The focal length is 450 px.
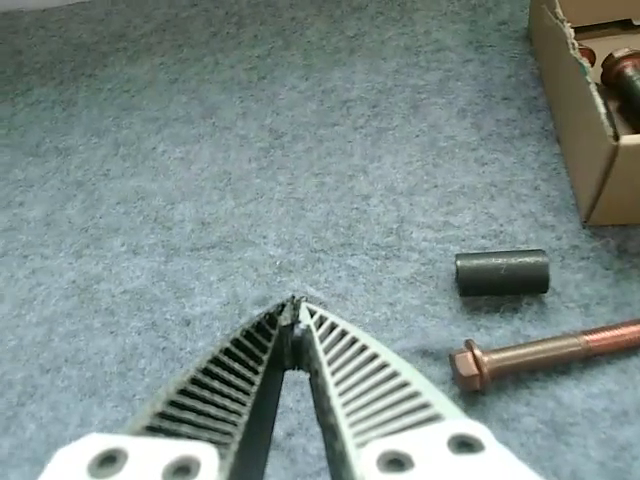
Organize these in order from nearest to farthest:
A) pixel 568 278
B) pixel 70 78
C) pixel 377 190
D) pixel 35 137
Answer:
pixel 568 278 → pixel 377 190 → pixel 35 137 → pixel 70 78

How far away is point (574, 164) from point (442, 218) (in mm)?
62

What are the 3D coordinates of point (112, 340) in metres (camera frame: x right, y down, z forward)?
(-0.101, 0.049, 0.222)

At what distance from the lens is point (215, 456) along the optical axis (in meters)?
0.073

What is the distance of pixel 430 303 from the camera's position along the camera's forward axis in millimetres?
196

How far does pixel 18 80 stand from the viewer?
0.389 meters

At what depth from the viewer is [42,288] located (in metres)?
0.251

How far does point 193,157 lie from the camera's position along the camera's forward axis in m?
0.283

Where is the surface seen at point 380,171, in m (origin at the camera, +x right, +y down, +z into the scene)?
(0.033, -0.037, 0.242)

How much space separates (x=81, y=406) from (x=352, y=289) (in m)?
0.134

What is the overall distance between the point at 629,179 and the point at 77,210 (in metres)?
0.288

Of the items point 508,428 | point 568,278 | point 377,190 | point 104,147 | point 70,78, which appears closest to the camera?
point 508,428

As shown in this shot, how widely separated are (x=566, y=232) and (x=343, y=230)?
0.329ft

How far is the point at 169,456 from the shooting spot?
0.073 meters

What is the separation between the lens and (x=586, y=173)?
18.9cm

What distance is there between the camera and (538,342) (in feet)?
0.551

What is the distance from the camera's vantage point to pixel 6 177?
12.42 inches

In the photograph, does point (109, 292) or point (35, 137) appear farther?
point (35, 137)

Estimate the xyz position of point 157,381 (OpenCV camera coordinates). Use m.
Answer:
(-0.073, 0.064, 0.204)

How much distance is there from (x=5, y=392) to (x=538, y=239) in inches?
10.28

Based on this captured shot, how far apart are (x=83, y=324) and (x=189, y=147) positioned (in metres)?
0.123

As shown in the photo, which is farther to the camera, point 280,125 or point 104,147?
point 104,147

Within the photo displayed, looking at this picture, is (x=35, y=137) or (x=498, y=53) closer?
(x=498, y=53)
